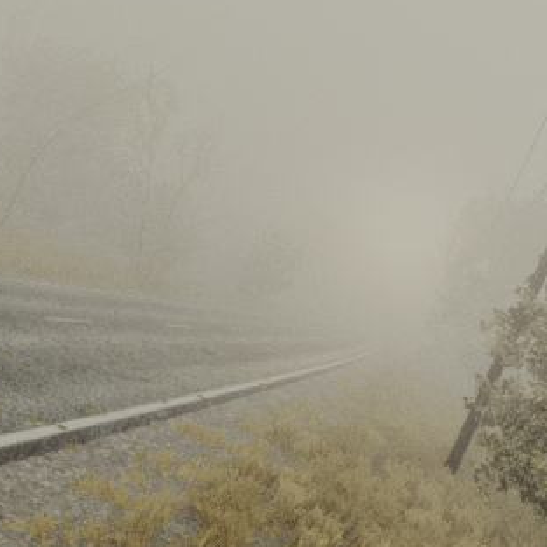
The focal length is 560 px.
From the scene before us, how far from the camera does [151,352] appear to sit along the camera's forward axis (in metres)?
12.1

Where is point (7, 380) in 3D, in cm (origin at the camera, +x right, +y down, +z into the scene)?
(-332, 140, 747)

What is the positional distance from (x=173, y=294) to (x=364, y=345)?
62.8 ft

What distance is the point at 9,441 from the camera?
5.89 metres

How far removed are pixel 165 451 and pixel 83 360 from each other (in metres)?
3.39

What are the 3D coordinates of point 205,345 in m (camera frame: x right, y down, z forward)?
(-1.77, 2.01, 15.41)

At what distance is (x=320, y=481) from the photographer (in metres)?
7.42

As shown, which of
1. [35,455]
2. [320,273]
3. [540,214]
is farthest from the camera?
[320,273]

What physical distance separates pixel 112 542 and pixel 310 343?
22569mm

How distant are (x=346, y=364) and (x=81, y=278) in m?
11.8

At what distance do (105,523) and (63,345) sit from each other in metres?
5.51

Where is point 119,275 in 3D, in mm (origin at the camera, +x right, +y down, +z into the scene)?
(-6258, 201, 24321)

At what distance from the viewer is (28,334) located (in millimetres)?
9917

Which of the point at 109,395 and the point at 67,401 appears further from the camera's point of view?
the point at 109,395

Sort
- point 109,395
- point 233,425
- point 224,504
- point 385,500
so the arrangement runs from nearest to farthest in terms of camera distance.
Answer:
point 224,504 < point 385,500 < point 109,395 < point 233,425

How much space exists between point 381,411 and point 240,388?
11.3 ft

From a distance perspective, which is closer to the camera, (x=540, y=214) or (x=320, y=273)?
(x=540, y=214)

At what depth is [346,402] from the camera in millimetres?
15896

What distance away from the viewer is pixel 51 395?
24.6ft

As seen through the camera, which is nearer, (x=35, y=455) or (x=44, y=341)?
(x=35, y=455)
